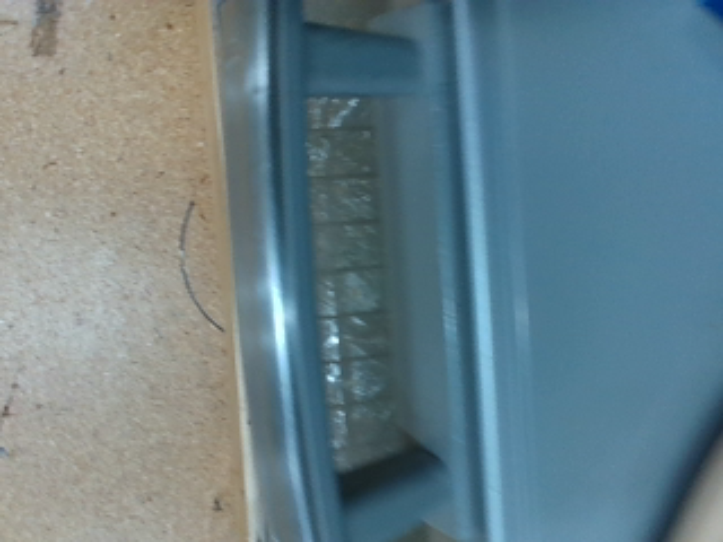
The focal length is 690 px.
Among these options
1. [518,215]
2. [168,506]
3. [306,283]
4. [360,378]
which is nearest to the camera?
[306,283]

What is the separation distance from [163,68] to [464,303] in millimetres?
262

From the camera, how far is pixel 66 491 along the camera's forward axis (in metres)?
0.377

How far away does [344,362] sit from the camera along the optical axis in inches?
13.60

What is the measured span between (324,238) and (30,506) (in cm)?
21.7

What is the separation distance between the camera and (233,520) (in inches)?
16.05

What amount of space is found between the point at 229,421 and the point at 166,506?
59 millimetres

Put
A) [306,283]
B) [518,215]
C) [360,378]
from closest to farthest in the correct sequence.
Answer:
1. [306,283]
2. [518,215]
3. [360,378]

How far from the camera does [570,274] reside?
0.172 m

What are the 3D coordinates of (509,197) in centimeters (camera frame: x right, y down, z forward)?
(3.3, -1.7, 16.6)

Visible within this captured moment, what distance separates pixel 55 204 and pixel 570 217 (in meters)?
0.283

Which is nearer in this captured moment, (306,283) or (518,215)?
(306,283)

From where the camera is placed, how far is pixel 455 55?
0.528 ft

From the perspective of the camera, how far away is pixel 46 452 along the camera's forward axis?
1.218 feet

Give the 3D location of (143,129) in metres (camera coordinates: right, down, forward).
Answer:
(-0.121, -0.073, 0.367)

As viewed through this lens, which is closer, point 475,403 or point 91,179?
point 475,403

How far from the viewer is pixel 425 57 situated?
0.161 metres

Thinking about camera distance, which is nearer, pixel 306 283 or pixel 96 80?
pixel 306 283

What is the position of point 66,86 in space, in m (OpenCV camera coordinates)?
(-0.155, -0.092, 0.353)

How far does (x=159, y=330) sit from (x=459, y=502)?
251mm

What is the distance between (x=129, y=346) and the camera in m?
0.378

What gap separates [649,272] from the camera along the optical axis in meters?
0.178

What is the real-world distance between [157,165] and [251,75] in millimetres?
253
